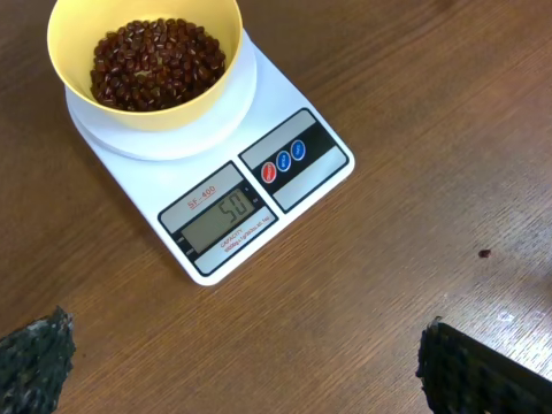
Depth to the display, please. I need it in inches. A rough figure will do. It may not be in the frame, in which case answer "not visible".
Approximately 10 in.
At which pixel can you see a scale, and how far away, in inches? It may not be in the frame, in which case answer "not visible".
(143,145), 10 in
